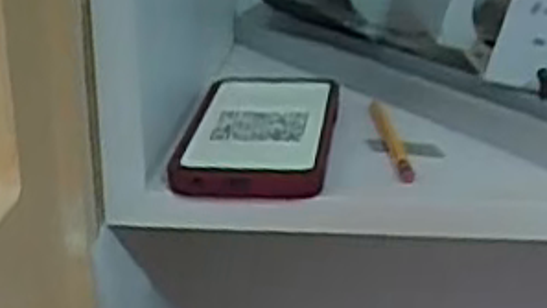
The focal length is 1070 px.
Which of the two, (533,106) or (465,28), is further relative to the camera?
(465,28)

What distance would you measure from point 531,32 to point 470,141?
0.281 feet

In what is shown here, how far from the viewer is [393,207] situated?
0.55 metres

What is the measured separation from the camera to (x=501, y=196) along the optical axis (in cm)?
55.8

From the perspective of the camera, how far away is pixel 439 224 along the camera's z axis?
54.5 centimetres

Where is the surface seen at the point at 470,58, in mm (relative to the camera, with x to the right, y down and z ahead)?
(130, -63, 719)

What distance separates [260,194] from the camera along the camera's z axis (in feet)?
1.79

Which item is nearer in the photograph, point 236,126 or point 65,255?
point 65,255

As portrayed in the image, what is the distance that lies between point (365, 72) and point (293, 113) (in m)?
0.10

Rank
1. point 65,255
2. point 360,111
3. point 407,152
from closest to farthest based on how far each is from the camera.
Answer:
point 65,255
point 407,152
point 360,111

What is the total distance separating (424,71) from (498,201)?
0.549 feet

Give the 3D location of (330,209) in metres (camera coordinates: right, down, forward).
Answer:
(0.029, 0.028, 0.545)

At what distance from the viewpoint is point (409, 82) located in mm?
687

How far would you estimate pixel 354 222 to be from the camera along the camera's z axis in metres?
0.55

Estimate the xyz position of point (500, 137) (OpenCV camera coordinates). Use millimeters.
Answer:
(127, -9, 610)

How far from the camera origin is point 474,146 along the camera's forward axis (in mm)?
610

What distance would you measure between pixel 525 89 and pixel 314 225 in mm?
177

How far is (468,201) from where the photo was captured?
553 millimetres

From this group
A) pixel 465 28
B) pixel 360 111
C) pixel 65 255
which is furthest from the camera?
pixel 465 28

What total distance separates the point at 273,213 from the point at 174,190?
53 millimetres

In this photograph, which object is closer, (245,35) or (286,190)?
(286,190)

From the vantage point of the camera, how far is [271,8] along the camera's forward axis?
84.3 cm

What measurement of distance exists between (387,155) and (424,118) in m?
0.05
